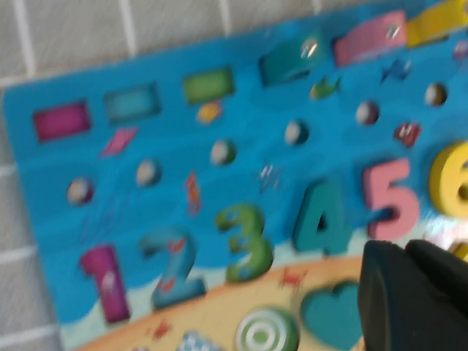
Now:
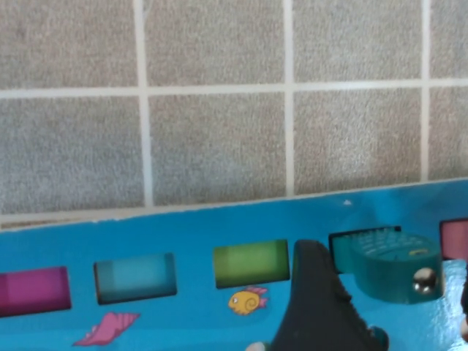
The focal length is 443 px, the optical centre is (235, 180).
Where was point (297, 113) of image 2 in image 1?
out of view
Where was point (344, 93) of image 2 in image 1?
out of view
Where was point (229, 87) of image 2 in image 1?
out of view
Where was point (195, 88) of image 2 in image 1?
out of view
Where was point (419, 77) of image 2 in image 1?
out of view
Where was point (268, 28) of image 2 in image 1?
out of view
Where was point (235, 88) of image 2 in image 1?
out of view
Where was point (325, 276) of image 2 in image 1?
on the gripper
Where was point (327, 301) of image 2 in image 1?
on the gripper
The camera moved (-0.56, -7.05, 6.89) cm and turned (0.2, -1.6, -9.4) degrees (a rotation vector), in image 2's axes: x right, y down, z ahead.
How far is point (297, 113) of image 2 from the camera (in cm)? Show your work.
Match in image 1: out of view, so can't triangulate
Depth: about 15.6 cm
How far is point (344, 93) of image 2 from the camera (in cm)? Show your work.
Match in image 1: out of view, so can't triangulate
Depth: about 15.7 cm
